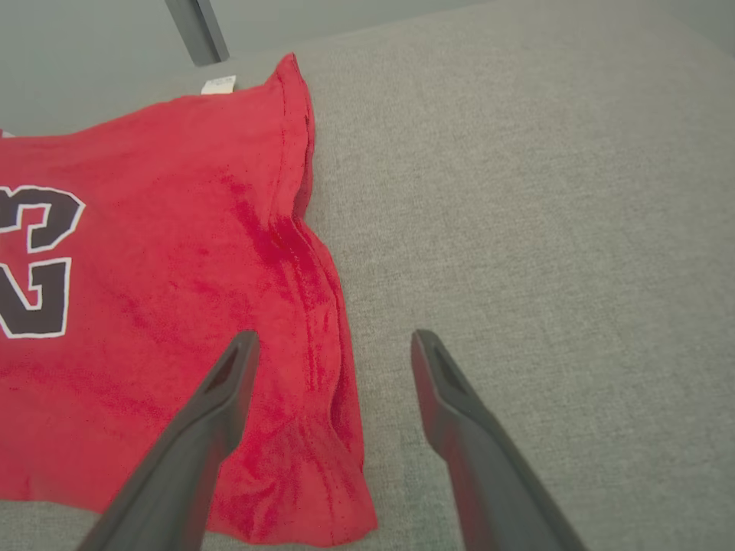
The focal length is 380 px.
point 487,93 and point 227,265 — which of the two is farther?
point 487,93

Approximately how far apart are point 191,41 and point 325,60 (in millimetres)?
440

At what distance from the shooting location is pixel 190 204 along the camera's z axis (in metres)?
0.214

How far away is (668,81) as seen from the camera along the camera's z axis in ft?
0.855

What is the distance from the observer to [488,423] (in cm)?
7.8

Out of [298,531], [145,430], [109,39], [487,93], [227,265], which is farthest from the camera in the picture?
[109,39]

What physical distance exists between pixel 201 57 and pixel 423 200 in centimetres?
62.7

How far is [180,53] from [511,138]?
0.635 m

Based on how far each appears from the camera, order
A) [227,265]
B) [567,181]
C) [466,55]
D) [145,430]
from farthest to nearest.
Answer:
[466,55]
[567,181]
[227,265]
[145,430]

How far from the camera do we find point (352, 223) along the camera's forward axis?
0.205 meters

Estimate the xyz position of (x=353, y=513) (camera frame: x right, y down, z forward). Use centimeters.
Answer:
(-0.5, 8.3, 12.6)

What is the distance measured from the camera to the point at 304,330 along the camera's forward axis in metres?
0.167

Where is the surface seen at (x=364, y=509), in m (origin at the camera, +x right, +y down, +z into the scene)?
(-0.001, 0.082, 0.127)

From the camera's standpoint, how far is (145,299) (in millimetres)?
177

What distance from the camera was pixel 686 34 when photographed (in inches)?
11.98

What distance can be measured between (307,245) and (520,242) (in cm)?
10.2

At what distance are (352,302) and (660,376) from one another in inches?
4.87

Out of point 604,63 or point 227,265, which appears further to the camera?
point 604,63

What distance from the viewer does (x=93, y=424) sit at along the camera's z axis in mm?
151

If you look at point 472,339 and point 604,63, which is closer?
point 472,339

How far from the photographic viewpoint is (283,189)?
0.661 ft

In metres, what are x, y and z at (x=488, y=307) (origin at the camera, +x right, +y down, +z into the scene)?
(0.053, 0.014, 0.171)

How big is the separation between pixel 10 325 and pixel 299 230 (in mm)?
157
